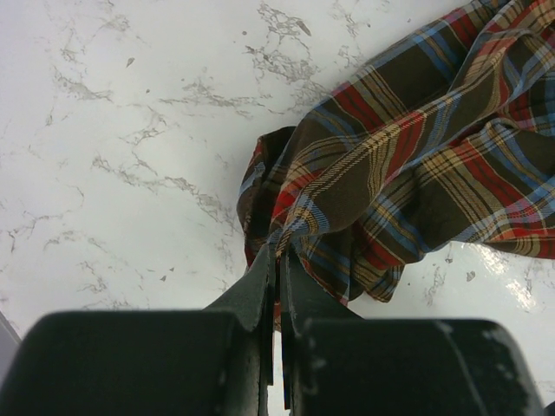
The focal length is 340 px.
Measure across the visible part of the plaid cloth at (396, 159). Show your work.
True size: about 23.1 cm
Endpoints: (396, 43), (396, 286)
Size in pixels = 286 - 43 = 243 px
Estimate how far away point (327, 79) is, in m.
0.339
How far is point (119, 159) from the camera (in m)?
0.361
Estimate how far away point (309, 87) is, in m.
0.340
